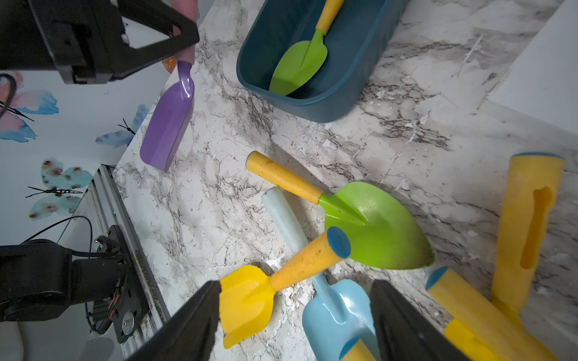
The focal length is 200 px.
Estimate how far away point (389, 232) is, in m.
0.191
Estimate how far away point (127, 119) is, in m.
0.520
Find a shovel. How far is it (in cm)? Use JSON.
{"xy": [390, 243], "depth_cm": 18.8}
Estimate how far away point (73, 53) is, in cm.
11.0
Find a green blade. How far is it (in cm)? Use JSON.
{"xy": [303, 58], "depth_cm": 28.2}
